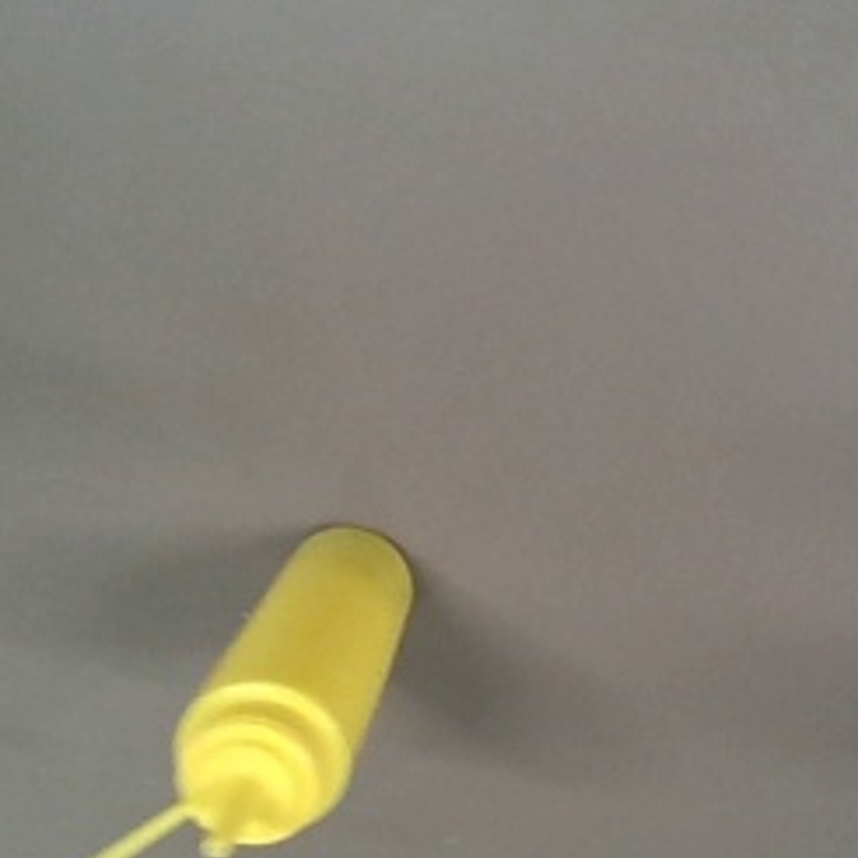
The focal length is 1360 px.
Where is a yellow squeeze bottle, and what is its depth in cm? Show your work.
Location: (267, 747)
Opposite edges: (200, 694), (342, 796)
Span in pixels = √((342 − 200)² + (796 − 694)²) = 175 px
Actual span ≈ 4.9 cm
Depth = focal length × actual span / span in pixels = 1360 × 4.9 / 175 = 38.1 cm
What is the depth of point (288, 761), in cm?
36.8
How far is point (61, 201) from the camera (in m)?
0.473
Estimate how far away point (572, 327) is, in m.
0.479
